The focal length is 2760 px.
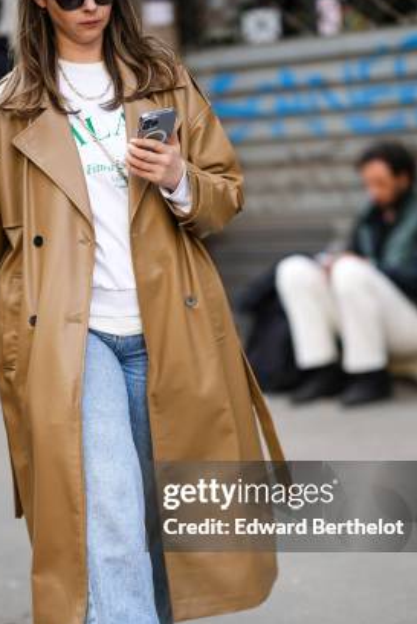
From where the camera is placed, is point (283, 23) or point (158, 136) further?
point (283, 23)

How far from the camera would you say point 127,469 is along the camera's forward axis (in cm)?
656

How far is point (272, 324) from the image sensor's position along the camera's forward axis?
14.3 m

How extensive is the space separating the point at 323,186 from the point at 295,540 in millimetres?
8235

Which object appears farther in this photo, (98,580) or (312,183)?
(312,183)

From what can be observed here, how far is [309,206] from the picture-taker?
1528cm

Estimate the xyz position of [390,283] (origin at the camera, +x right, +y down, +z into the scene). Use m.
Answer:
(0.90, -0.14, 13.74)

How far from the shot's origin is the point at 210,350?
680 centimetres

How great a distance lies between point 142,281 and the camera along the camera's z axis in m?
6.60

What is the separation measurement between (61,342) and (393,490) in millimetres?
1109

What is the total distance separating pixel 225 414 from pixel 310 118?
832 centimetres

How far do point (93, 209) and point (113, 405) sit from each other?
47 cm

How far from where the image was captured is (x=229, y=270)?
1577 centimetres

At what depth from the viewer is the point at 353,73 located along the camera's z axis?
48.1 ft

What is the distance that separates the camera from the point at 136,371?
6.76 metres

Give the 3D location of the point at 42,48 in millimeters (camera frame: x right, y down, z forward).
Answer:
(-405, -643, 6728)

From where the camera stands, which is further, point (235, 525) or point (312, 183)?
point (312, 183)

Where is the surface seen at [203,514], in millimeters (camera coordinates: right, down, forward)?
(-11, 498, 6764)

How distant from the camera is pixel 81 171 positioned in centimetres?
662

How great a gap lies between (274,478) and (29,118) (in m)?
1.13

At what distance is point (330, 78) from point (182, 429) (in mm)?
8241
